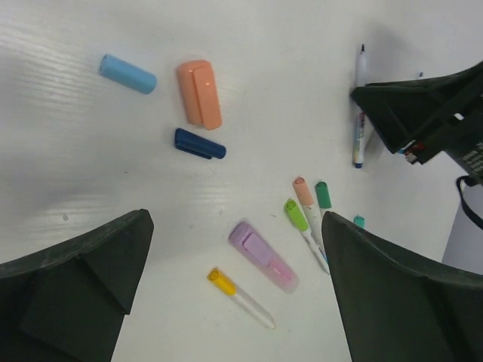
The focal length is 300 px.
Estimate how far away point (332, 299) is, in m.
0.408
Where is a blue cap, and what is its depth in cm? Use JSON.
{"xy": [189, 142], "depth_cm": 20.4}
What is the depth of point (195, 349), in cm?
27.2
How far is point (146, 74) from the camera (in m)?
0.177
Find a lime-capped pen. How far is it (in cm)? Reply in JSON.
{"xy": [294, 213], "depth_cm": 29.6}
